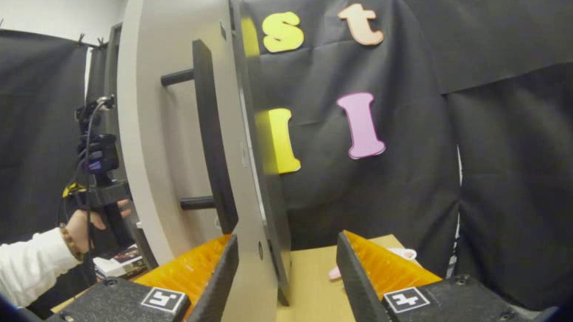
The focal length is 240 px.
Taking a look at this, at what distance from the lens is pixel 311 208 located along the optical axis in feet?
3.429

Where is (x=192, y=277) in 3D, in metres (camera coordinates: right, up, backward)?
(-0.045, -0.064, -0.094)

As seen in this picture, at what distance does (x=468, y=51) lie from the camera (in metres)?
0.632

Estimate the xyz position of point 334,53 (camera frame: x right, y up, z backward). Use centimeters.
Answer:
(22.2, 56.0, -96.6)

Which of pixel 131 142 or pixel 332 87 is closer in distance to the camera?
pixel 131 142

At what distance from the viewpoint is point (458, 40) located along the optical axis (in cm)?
65.6

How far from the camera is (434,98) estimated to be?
2.931ft

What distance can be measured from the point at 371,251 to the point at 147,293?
111 millimetres

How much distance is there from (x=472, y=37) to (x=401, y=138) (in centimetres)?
60.8

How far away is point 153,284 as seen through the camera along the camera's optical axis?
0.080 metres

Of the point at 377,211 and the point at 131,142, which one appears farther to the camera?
the point at 377,211

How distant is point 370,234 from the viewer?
1040mm

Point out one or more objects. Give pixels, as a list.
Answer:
- cabinet door (248, 192)
- handle (210, 140)

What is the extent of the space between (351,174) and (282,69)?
62.4 centimetres

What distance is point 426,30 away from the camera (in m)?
0.809

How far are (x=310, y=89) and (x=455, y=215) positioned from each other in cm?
103.3

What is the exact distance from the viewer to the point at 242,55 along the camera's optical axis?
0.450 m

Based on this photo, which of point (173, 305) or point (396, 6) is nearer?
point (173, 305)
